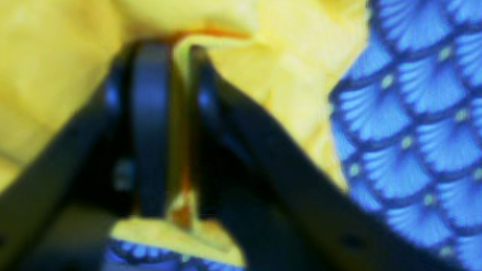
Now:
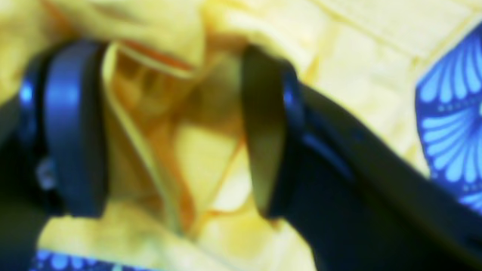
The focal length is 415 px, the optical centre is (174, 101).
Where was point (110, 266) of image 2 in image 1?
hidden
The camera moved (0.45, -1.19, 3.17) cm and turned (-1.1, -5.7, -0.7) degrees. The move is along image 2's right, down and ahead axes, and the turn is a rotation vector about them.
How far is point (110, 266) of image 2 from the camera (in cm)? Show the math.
In image 1: hidden, so can't triangulate
Depth by eye ≈ 13.7 cm
